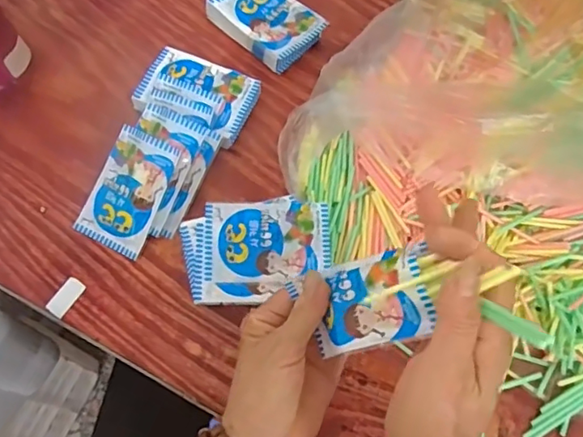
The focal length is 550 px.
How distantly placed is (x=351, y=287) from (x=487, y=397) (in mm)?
101

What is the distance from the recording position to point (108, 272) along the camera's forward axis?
0.472m

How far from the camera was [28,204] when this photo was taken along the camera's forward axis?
19.24 inches

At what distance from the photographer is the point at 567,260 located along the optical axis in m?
0.465

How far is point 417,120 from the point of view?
47.9 cm

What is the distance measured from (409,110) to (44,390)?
0.680 m

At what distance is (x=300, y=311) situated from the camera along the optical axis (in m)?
0.357

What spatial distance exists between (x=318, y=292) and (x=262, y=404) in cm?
7.6

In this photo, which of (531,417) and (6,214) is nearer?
(531,417)

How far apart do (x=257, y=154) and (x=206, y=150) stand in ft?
0.191

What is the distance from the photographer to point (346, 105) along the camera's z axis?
0.454 meters

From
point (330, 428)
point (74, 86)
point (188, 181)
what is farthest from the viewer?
point (74, 86)

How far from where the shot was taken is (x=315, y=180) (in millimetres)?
495

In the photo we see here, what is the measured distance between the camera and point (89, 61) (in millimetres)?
550

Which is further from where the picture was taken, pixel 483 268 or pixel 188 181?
pixel 188 181

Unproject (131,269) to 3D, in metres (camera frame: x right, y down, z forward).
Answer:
(-0.138, 0.044, 0.473)

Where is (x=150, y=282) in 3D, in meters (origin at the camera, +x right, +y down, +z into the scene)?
(-0.121, 0.054, 0.471)

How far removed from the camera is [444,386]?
0.270 metres

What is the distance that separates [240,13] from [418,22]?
0.187 m

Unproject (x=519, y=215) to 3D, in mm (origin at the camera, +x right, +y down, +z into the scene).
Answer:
(197, -3, 474)

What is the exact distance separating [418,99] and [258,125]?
0.516 feet

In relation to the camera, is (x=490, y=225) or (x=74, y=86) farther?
(x=74, y=86)

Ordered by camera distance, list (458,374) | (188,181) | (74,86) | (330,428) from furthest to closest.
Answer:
(74,86), (188,181), (330,428), (458,374)
